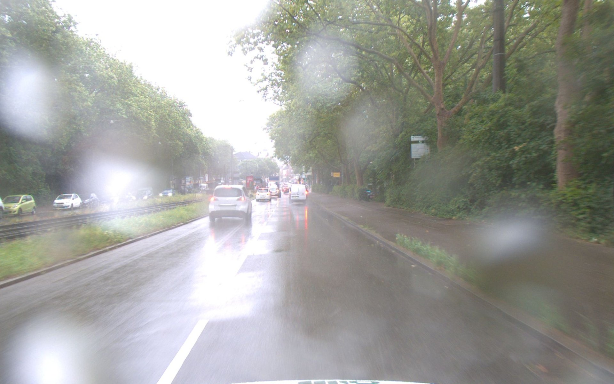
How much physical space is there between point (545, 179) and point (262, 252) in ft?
27.7

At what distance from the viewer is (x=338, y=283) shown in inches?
328

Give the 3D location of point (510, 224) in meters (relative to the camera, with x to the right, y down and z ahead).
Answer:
(6.28, 1.07, 16.35)

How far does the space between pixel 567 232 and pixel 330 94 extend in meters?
37.2

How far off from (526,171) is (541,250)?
485 centimetres

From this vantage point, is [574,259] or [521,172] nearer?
[574,259]

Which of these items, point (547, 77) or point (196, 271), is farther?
point (547, 77)

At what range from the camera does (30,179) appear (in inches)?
1846

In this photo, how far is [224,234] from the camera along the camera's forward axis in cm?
2313

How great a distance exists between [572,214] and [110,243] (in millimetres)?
11692

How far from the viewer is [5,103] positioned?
41941mm

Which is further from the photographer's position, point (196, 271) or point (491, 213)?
point (491, 213)

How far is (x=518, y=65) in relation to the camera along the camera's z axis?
16.2m

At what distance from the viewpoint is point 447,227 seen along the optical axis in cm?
1701

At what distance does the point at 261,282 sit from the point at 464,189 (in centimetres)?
1486

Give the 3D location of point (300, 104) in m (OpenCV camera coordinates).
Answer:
(-0.93, -6.17, 39.84)

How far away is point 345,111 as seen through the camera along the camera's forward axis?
45930 millimetres

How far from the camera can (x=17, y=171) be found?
44229 mm

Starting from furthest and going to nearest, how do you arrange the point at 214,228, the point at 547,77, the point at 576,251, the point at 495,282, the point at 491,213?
the point at 214,228 > the point at 491,213 > the point at 547,77 > the point at 576,251 > the point at 495,282

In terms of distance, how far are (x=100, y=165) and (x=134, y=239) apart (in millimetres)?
67382

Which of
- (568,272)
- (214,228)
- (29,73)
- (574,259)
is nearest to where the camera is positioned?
(568,272)

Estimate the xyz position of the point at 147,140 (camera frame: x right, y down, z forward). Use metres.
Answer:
(-20.01, -5.59, 62.93)

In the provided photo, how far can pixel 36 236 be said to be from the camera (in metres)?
11.8
